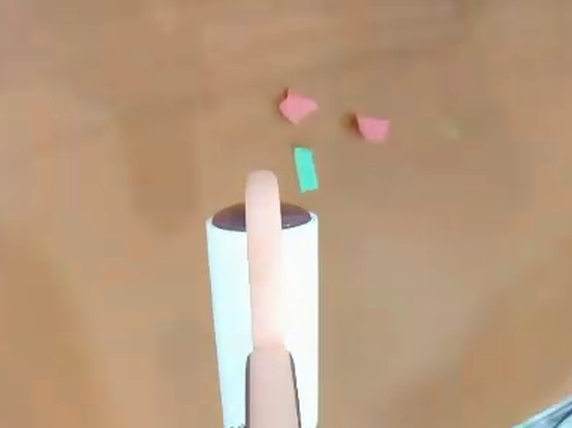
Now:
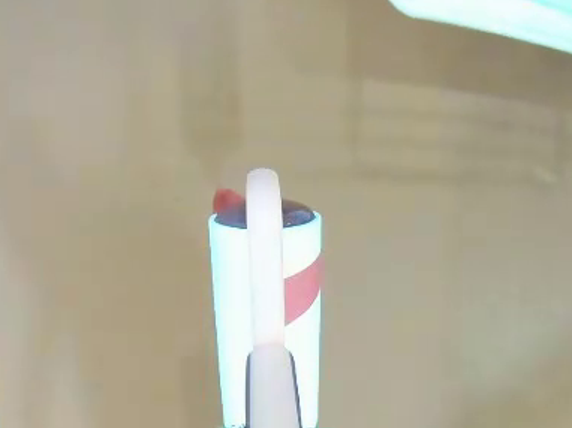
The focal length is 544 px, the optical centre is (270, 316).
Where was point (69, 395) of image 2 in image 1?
out of view
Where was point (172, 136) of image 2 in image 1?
out of view
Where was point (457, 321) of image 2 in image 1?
[369, 314]
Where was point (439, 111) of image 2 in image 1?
[317, 67]
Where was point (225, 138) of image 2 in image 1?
[48, 142]
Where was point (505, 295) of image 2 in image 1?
[420, 274]
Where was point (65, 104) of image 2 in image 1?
out of view
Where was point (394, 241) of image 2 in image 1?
hidden
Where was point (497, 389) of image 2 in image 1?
[425, 380]
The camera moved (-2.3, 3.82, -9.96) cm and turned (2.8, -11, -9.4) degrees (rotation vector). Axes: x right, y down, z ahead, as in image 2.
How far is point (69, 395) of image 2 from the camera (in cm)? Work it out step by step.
In image 1: out of view, so can't triangulate
Estimated depth ≈ 49.6 cm
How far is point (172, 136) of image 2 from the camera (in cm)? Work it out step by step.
In image 1: out of view, so can't triangulate
Estimated depth ≈ 44.1 cm
